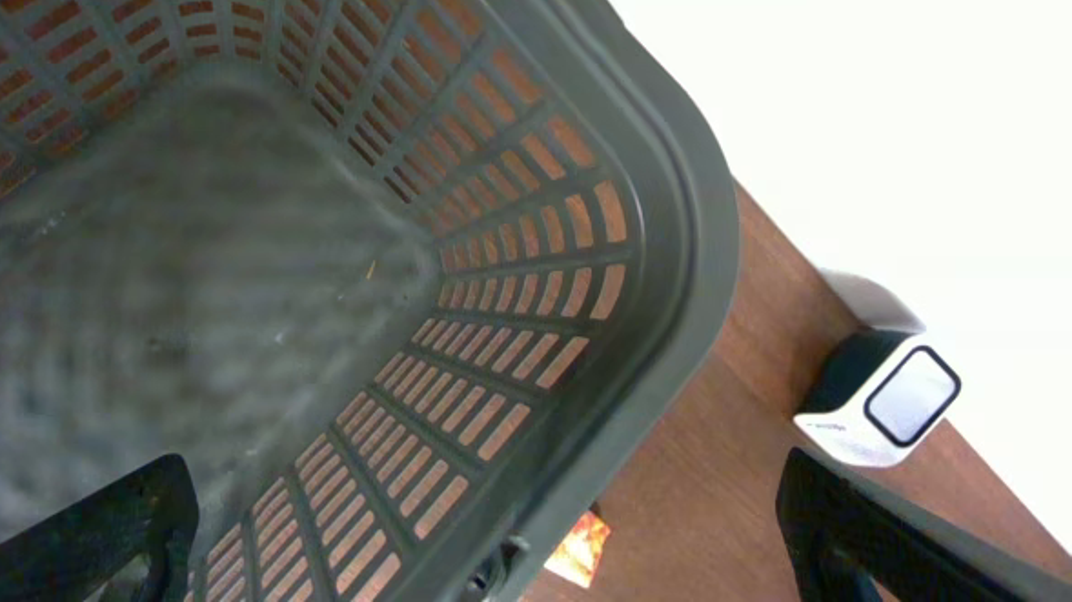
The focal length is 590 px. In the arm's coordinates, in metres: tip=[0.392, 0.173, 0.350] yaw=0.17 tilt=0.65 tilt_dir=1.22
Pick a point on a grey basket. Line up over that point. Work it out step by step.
Grey basket: pixel (499, 148)
Where the gripper would land: (319, 368)
Error right in the image ≈ 0.068 m
Error up in the image ≈ 0.115 m
Image right, in the arm's axes = (cos(yaw), sin(yaw)) = (cos(0.17), sin(0.17)) = (0.986, 0.169)
Image up, in the arm's axes = (-sin(yaw), cos(yaw)) = (-0.169, 0.986)
Move = error right * image right + error up * image up = 0.068 * (0.986, 0.169) + 0.115 * (-0.169, 0.986) = (0.048, 0.125) m
Goal = tip + move = (0.392, 0.173) + (0.048, 0.125) = (0.440, 0.298) m
Distance to move = sqrt(0.048^2 + 0.125^2) = 0.134 m
Lined up before the move (within 0.02 m)? 0.134 >= 0.02, so no
